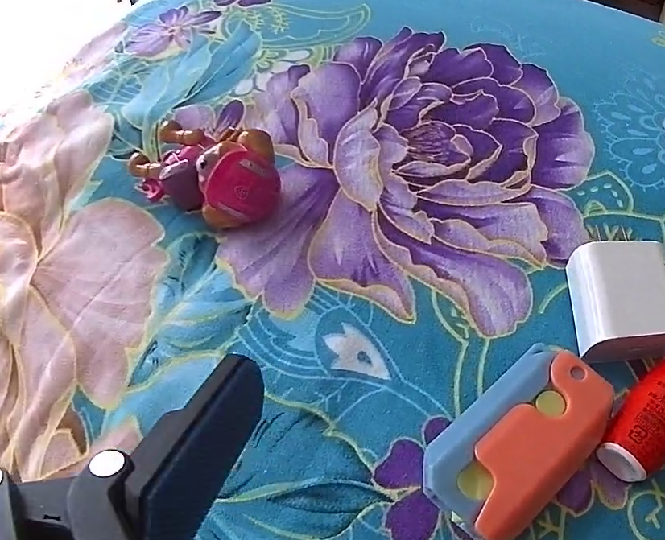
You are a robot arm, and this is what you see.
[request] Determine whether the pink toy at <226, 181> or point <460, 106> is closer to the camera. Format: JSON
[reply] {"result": "pink toy at <226, 181>"}
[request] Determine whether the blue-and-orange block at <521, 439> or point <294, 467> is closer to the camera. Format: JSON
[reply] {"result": "blue-and-orange block at <521, 439>"}
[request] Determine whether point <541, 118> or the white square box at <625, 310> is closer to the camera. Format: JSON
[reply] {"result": "white square box at <625, 310>"}
